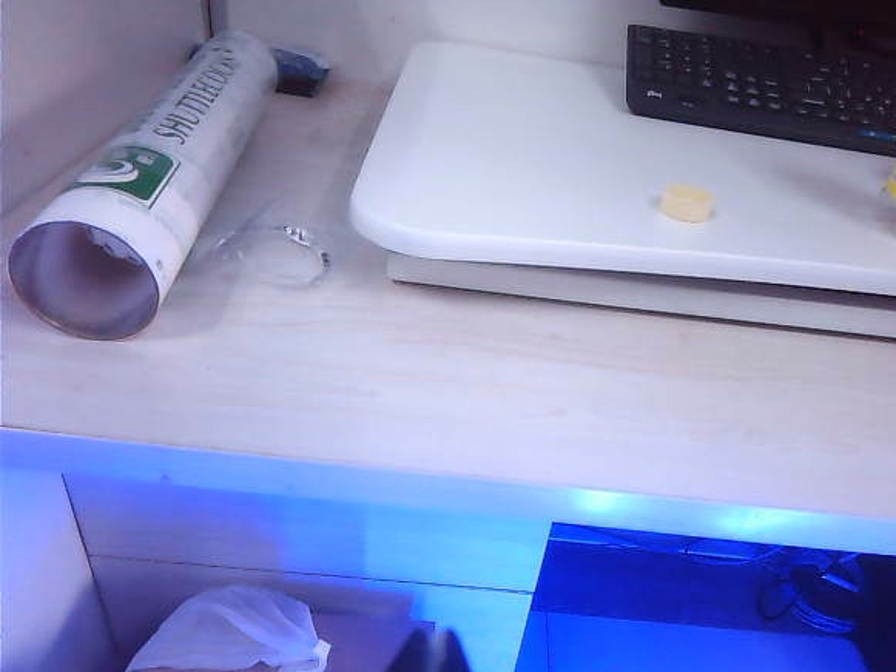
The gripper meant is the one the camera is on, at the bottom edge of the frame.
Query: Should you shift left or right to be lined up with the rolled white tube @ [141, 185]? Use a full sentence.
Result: To reach the rolled white tube @ [141, 185], the hand has to go left.
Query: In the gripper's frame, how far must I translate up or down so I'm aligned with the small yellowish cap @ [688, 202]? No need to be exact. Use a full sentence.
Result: The TCP, moving up or down in the gripper frame to center on the small yellowish cap @ [688, 202], needs to go 5 centimeters down.
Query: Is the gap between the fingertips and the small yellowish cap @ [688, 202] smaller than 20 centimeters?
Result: Nope.
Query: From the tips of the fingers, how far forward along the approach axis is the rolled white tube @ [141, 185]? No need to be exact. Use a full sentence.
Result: The rolled white tube @ [141, 185] lies ahead of the gripper tips, along the gripper axis, by 31 centimeters.
